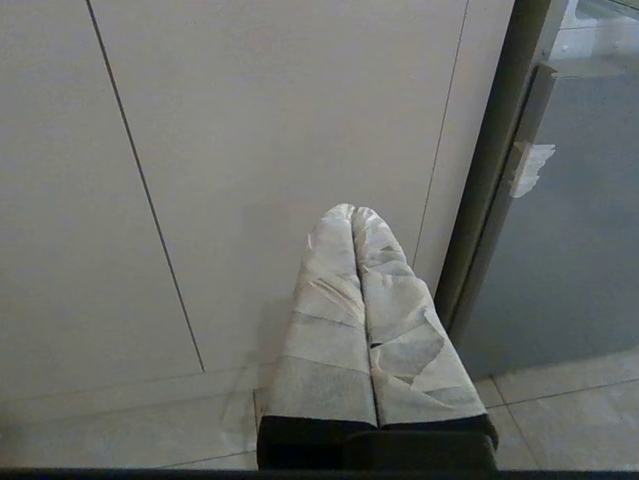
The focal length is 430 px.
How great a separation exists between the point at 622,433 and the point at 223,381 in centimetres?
100.8

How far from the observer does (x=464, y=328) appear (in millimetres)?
1001

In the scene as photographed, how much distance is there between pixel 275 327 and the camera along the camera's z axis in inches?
39.88

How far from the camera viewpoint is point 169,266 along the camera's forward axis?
838mm

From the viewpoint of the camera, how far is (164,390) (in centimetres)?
111.6

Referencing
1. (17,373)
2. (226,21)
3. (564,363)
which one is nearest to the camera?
(226,21)

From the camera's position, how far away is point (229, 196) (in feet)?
2.478

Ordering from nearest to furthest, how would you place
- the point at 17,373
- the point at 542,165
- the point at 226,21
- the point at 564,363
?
the point at 226,21, the point at 542,165, the point at 17,373, the point at 564,363

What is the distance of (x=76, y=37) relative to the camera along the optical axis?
1.802 feet

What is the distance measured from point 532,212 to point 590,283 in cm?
32.9

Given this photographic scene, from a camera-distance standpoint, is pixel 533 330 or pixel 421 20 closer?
pixel 421 20

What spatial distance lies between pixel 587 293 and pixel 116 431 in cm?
119.8

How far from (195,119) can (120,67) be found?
0.120m

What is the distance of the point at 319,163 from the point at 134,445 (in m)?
0.851

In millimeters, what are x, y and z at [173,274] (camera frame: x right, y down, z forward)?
(-290, 67, 853)

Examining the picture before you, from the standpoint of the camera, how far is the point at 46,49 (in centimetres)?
55.3

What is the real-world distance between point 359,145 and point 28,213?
56.3 centimetres

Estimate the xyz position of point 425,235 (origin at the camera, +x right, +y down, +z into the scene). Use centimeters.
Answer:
(22.4, -1.2, 91.7)

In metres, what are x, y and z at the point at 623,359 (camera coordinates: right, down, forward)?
(0.843, 0.332, 1.194)

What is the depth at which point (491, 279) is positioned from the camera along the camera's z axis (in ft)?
2.941

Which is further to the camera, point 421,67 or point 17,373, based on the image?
point 17,373

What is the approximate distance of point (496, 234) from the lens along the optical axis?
0.820 m
